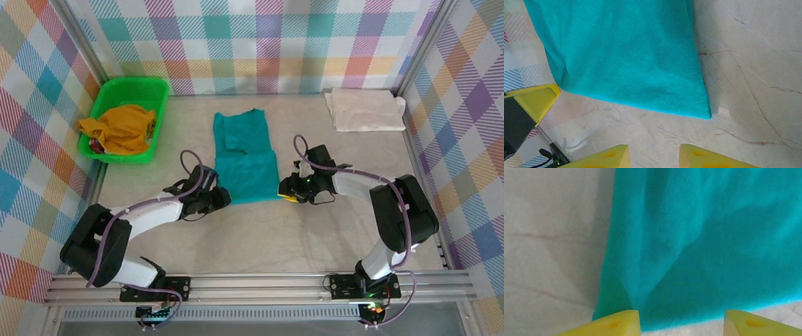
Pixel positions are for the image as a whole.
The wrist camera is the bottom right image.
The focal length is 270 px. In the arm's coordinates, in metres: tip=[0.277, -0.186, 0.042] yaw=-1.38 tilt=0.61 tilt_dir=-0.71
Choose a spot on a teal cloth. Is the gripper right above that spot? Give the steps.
Teal cloth: at (753, 194)
Where the gripper would land: (661, 307)
Offset right in the image ~ 0.047 m
Offset up in the image ~ 0.045 m
Image right, in the arm's axes = (cos(yaw), sin(yaw)) = (cos(-1.38), sin(-1.38)) = (0.190, -0.982)
Image up, in the arm's axes = (-sin(yaw), cos(yaw)) = (0.982, 0.190)
Move = offset right * image right + offset up * image up = 0.047 * (0.190, -0.982) + 0.045 * (0.982, 0.190) = (0.053, -0.038) m
Target = tip + move = (0.277, -0.186) + (0.053, -0.038) = (0.330, -0.224) m
Length of the move = sqrt(0.053**2 + (-0.038)**2) = 0.065 m
Lined up (within 0.02 m)? 0.065 >= 0.02, so no
